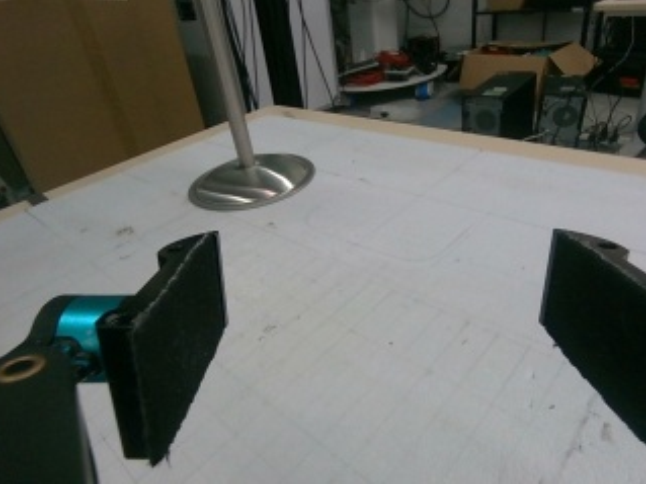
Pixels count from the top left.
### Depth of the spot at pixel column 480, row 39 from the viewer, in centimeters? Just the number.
332.1

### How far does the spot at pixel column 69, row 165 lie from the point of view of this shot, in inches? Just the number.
69.8

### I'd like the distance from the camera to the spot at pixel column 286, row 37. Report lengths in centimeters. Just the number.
148.7

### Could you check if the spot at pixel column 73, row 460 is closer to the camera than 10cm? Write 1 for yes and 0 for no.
1

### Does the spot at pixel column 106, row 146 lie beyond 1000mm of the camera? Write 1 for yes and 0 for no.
1

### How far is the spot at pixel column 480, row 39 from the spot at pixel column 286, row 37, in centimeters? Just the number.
242.9

